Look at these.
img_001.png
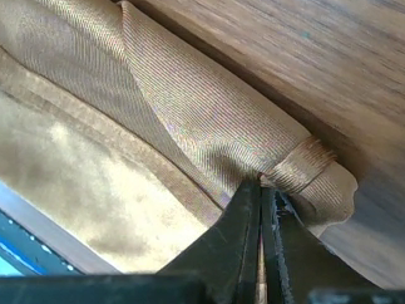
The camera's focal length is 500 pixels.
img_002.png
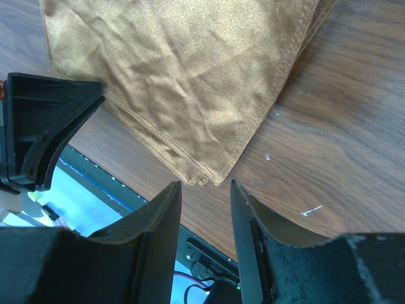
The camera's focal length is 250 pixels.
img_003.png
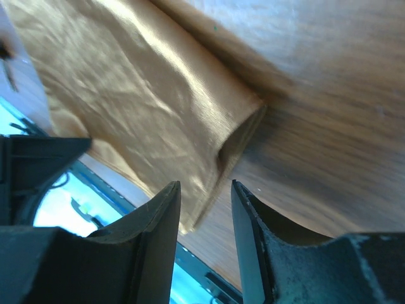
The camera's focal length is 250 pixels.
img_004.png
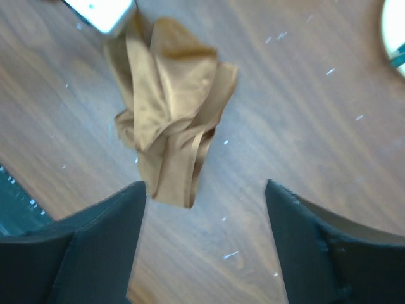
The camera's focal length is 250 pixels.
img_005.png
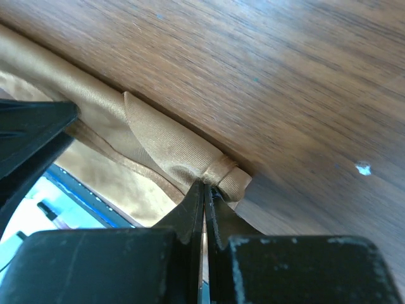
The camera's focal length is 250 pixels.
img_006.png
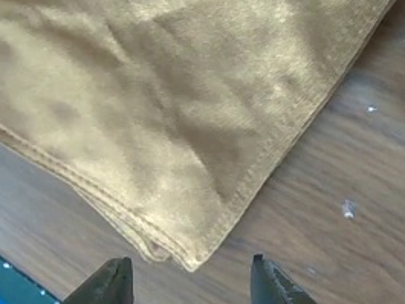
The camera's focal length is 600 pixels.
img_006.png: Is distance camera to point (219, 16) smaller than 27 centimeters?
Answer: Yes
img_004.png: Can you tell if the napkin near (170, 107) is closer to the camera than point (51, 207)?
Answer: Yes
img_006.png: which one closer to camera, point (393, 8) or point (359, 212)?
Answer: Point (393, 8)
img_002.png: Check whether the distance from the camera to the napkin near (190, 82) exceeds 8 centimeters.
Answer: Yes
